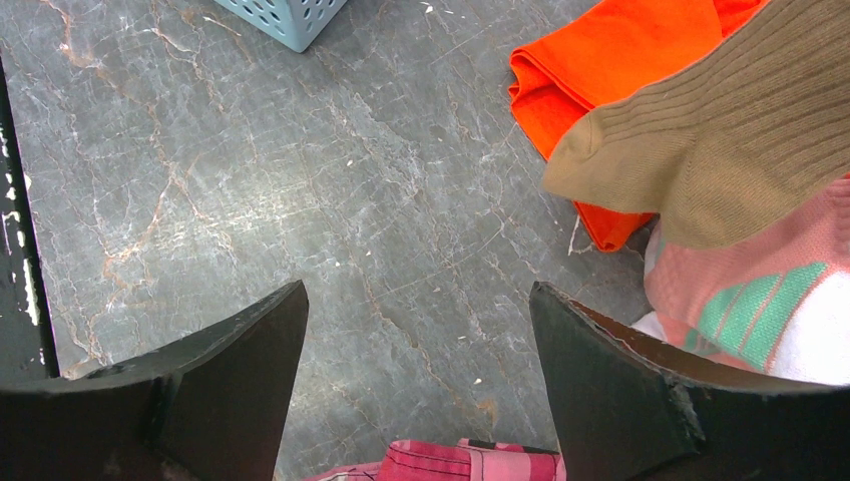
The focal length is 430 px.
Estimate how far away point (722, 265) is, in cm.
22.6
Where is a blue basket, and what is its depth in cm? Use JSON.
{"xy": [299, 29], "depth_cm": 32.4}
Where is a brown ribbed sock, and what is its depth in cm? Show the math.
Position in the image: (718, 147)
Edge pixels: (682, 71), (775, 220)
Apparent size = √((775 - 682)² + (220 - 71)²) = 176 px
True size ≈ 7.3 cm
Depth = focal length × true size / apparent size = 430 × 7.3 / 176 = 17.8 cm
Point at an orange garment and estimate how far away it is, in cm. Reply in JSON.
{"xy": [635, 39], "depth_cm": 35.4}
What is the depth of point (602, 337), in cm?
9.4
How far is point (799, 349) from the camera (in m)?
0.18
